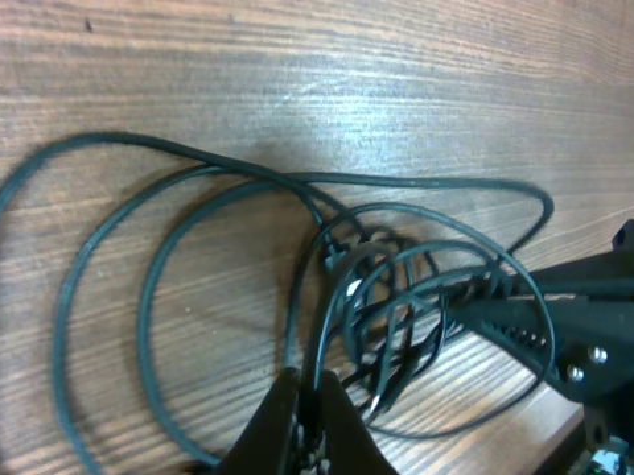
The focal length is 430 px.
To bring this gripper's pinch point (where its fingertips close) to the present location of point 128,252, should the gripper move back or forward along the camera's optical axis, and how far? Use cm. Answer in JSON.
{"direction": "forward", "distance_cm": 4.5}

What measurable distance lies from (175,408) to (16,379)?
54 mm

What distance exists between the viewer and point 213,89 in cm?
15.0

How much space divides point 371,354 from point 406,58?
5.72 inches

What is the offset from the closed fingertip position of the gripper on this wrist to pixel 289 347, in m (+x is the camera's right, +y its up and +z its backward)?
(-0.010, -0.015, -0.094)

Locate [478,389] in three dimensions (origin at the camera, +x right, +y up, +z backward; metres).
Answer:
(0.116, -0.109, -0.305)

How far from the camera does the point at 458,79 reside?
23.7 centimetres

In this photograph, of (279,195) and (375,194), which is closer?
(279,195)

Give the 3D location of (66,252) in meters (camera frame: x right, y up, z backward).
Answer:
(-0.076, -0.005, -0.129)

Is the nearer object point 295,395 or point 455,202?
point 295,395

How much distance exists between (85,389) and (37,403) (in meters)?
0.013

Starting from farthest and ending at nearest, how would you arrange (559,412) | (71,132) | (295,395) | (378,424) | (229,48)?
(559,412) → (378,424) → (229,48) → (71,132) → (295,395)

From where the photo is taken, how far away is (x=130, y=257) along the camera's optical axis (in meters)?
0.141

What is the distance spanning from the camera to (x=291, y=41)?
0.547ft

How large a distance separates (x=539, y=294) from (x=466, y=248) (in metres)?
0.077

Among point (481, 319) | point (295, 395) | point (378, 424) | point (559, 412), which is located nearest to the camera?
point (295, 395)

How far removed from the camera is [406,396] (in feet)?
0.821

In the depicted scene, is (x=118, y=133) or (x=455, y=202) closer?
(x=118, y=133)

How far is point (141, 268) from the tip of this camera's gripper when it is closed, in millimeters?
79

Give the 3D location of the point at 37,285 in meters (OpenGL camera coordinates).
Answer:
(-0.083, -0.014, -0.125)

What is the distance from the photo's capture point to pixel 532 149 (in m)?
0.300

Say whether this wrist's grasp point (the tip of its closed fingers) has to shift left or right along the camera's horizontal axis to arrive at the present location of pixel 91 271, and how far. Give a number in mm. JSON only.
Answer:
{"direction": "left", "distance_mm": 69}

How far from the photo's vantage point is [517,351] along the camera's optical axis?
8.11 inches

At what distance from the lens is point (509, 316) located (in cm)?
19.3

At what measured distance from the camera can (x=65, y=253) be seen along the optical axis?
129 mm

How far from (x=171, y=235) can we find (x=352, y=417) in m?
0.101

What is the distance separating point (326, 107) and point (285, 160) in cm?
3.1
